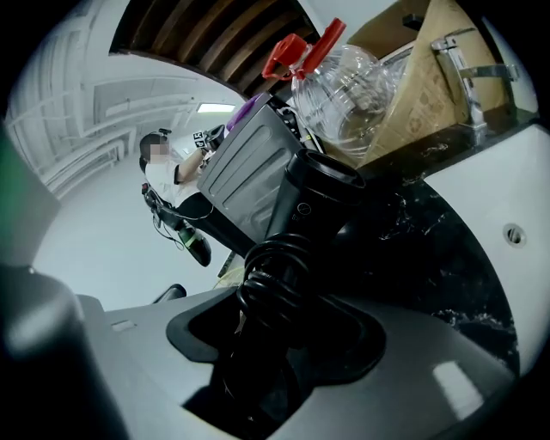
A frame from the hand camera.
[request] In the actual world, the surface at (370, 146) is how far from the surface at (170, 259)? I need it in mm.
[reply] 1871 mm
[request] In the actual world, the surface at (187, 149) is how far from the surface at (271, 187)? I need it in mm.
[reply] 2309 mm
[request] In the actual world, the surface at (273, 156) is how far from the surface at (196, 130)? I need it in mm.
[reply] 2848 mm
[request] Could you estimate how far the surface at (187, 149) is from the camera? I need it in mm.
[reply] 1837 mm
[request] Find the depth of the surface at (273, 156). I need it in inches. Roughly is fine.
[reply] 16 in
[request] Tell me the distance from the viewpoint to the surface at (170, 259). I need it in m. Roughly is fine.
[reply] 1.25 m
